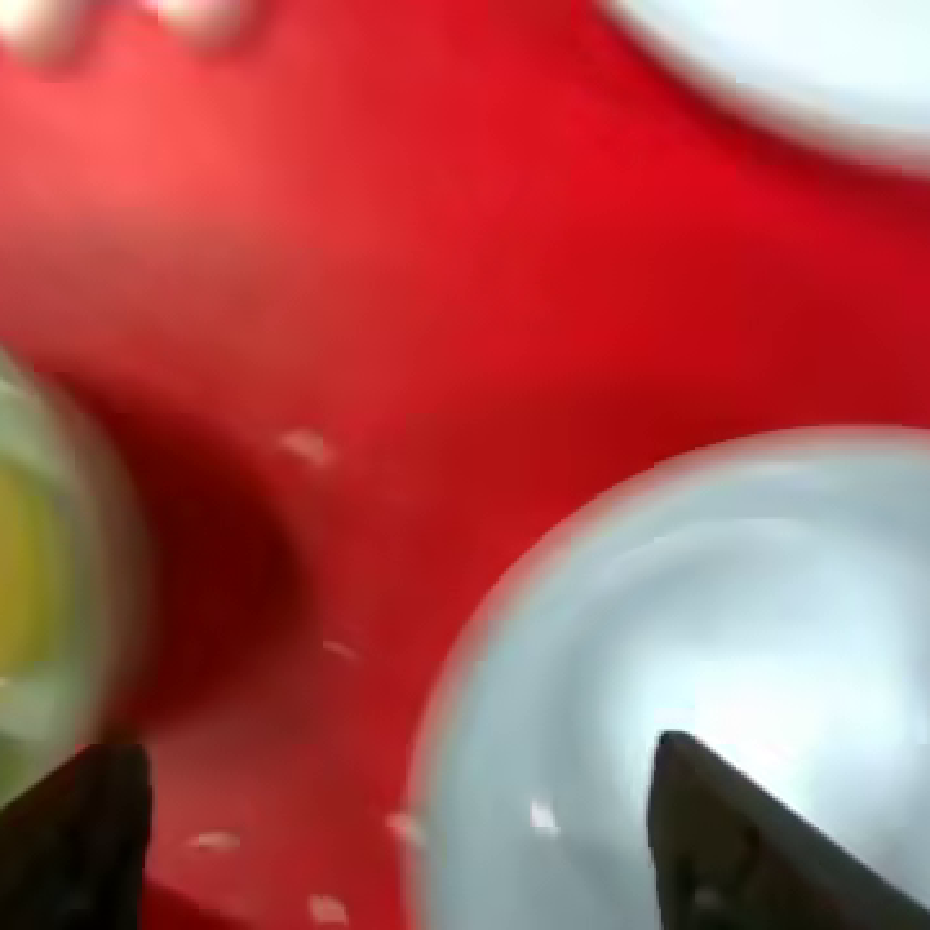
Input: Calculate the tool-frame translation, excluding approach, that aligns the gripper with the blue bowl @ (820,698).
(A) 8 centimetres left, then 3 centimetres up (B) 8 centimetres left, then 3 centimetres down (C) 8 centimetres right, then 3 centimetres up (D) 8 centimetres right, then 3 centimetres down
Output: D
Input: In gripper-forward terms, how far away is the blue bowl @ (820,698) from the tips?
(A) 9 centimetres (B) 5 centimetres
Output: B
